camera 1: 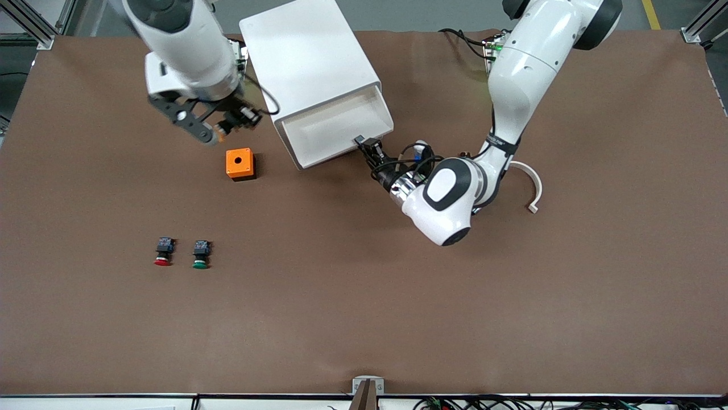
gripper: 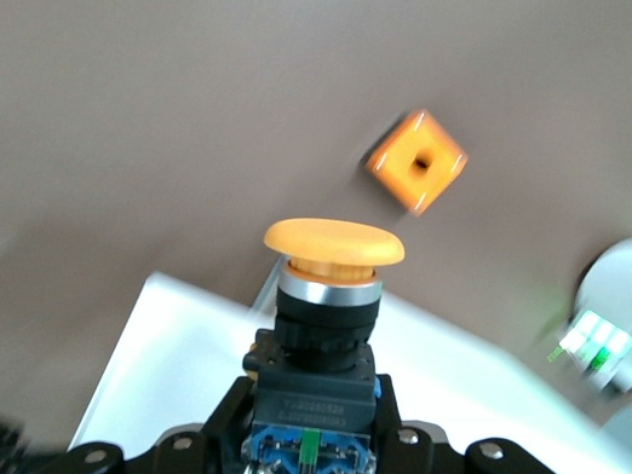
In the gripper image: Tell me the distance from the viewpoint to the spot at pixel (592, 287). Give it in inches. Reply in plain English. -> I'd say 24.2 inches.
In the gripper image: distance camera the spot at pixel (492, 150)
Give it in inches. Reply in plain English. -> 22.6 inches, roughly.
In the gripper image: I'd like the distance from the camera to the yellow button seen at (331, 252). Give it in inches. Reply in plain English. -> Looks like 4.9 inches.
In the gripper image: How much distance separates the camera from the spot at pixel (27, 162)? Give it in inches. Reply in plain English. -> That's 19.8 inches.
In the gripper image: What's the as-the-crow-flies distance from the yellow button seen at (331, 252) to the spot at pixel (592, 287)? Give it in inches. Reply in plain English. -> About 24.4 inches.
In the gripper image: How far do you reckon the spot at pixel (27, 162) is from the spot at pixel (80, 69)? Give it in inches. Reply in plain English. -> Looks like 4.4 inches.
